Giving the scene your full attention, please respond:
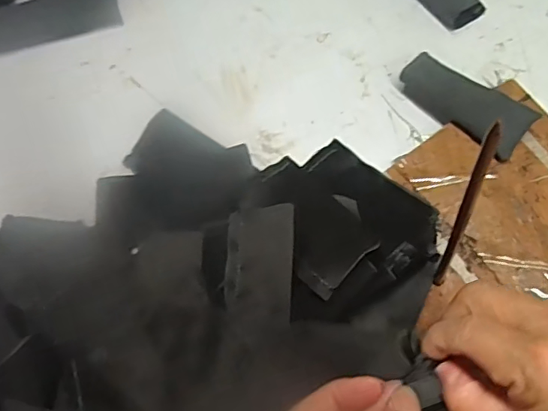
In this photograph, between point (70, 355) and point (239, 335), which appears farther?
point (70, 355)

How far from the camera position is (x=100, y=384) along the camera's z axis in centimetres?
38.3

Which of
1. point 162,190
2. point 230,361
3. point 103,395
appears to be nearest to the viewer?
point 230,361

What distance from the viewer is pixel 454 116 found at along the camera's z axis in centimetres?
40.7

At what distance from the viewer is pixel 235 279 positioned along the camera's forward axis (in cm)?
37.2

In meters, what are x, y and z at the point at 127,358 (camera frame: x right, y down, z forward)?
(-0.093, 0.102, 0.379)

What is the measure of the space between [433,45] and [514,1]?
0.085 metres

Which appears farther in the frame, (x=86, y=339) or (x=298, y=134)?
(x=298, y=134)

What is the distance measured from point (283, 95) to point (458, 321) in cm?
26.8

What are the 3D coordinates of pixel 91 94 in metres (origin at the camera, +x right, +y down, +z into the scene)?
(-0.142, -0.089, 0.483)

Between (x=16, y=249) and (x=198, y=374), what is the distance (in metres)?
0.175

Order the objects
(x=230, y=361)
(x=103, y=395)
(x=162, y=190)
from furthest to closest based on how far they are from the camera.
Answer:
(x=162, y=190), (x=103, y=395), (x=230, y=361)

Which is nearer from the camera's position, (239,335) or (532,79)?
(239,335)

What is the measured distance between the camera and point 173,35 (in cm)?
48.7

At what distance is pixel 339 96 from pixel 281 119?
1.99 inches

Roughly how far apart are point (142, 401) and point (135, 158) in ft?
0.607

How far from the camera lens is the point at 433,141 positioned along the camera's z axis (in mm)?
407

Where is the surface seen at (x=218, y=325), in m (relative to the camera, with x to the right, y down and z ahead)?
(-0.033, 0.078, 0.359)

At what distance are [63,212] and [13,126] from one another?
9.0cm

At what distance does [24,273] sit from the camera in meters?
0.423

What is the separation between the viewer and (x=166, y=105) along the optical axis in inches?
18.25

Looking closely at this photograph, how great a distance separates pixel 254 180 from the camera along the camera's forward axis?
40.9 centimetres

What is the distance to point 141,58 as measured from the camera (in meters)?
0.484
